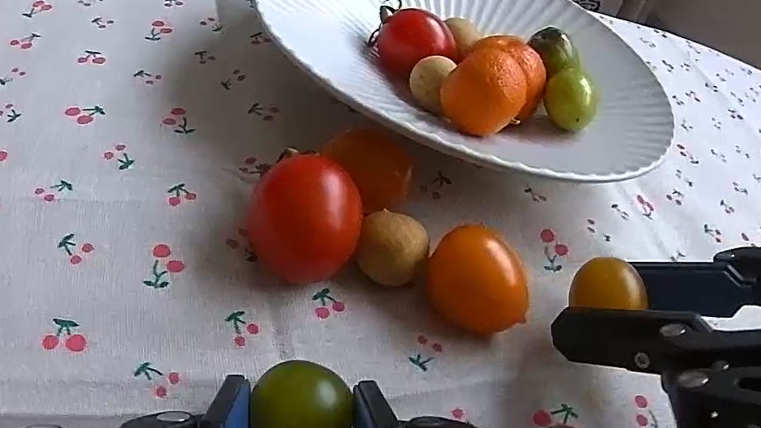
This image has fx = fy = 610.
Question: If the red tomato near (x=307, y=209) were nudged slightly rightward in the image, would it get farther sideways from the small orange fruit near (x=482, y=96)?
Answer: no

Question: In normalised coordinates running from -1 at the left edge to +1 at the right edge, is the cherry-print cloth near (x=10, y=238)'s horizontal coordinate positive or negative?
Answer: negative

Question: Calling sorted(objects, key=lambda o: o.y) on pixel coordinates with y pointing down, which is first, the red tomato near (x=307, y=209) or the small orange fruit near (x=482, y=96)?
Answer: the small orange fruit

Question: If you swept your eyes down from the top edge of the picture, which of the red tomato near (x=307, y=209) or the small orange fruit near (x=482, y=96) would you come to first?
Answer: the small orange fruit

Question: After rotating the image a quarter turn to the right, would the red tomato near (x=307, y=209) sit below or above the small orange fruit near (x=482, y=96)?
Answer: above

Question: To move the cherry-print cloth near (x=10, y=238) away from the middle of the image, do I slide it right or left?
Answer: left

